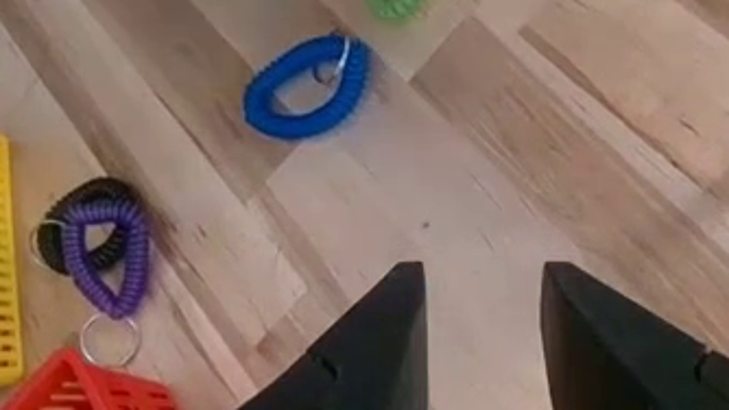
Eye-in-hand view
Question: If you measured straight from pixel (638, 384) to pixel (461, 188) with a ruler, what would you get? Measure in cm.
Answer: about 20.9 cm

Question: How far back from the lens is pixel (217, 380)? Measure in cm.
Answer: about 31.0 cm

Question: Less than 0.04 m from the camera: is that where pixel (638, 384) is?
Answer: no

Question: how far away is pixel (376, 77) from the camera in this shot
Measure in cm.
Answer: about 29.9 cm

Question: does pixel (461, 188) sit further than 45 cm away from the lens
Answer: no

